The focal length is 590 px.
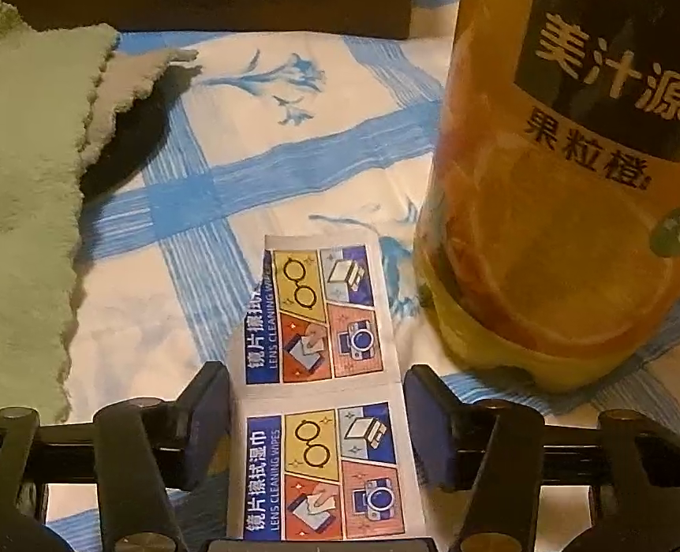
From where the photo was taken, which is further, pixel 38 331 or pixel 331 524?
pixel 38 331

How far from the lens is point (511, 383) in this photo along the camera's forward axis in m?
0.17

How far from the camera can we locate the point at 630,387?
6.70 inches

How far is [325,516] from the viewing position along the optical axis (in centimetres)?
13.6

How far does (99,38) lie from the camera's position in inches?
10.15

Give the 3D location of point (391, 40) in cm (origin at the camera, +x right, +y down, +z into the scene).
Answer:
(2.7, -11.8, 28.0)

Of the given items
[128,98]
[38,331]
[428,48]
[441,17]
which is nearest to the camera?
[38,331]

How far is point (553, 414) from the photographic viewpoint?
16.5cm

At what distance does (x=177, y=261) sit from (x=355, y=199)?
0.07 metres

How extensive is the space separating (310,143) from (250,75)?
57 millimetres

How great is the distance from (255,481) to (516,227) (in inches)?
3.48

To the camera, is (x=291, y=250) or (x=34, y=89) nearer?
(x=291, y=250)

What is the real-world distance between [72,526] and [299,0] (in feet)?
0.81

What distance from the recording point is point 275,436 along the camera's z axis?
15.1 cm

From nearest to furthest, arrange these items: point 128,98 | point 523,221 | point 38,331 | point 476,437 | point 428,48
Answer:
1. point 476,437
2. point 523,221
3. point 38,331
4. point 128,98
5. point 428,48

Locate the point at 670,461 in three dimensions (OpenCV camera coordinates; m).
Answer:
(0.052, 0.030, 0.079)

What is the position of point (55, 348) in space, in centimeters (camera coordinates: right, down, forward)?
(-8.8, 2.4, 16.7)

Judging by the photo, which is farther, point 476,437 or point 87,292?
point 87,292

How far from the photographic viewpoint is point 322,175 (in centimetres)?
21.9

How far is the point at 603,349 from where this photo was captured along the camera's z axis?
0.486 feet

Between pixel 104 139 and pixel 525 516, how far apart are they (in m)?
0.19

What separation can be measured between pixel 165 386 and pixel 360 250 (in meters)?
0.08

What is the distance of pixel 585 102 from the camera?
0.309ft
